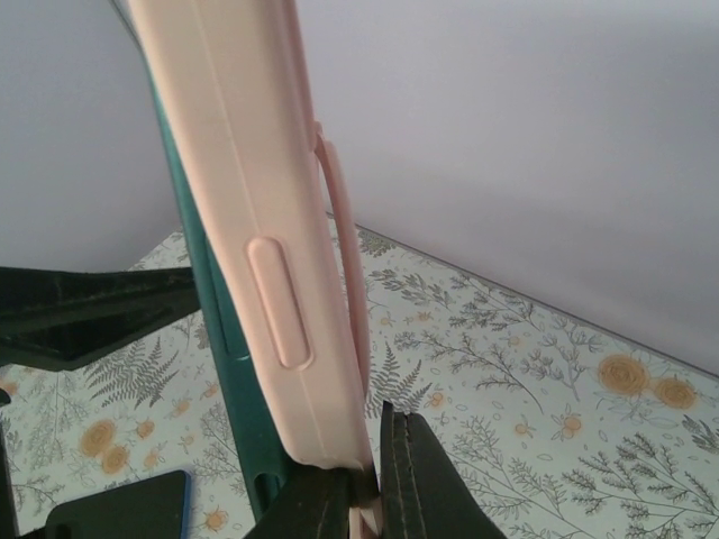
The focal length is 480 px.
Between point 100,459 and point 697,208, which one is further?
point 100,459

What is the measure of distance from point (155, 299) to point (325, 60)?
37.8cm

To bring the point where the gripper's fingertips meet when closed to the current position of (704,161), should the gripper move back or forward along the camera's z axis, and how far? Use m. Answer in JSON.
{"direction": "forward", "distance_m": 0.190}

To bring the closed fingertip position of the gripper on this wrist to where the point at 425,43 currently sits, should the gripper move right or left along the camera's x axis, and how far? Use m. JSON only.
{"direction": "right", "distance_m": 0.047}

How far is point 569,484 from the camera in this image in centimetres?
37.2

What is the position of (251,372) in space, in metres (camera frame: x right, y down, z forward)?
(-0.016, 0.015, 0.072)

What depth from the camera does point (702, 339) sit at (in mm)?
386

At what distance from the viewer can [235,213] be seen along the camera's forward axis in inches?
1.91

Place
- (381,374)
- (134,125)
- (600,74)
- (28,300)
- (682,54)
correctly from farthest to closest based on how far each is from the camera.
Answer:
1. (134,125)
2. (381,374)
3. (600,74)
4. (682,54)
5. (28,300)

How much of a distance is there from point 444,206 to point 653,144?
0.216 metres

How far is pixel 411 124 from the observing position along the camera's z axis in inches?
17.18

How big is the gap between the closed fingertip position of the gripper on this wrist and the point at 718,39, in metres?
0.273

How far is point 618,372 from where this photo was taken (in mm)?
420

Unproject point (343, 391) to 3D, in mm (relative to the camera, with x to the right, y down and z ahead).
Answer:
(-2, 16, 62)

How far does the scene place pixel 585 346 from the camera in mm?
443

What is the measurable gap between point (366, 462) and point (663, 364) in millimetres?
436

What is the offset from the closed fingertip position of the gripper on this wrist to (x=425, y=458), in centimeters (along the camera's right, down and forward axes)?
(0.7, -0.6, -2.3)

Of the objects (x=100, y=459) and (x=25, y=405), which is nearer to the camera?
(x=100, y=459)

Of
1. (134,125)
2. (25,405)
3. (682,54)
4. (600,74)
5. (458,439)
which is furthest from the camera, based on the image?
(134,125)

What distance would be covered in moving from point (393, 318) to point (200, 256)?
462 millimetres

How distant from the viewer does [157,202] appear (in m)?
0.749

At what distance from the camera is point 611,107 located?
30.1 cm

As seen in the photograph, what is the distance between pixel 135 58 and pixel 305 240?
72.4 cm

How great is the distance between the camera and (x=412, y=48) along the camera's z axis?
0.373m

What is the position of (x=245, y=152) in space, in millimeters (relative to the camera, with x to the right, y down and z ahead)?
(-11, -11, 45)

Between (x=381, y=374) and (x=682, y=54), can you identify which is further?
(x=381, y=374)
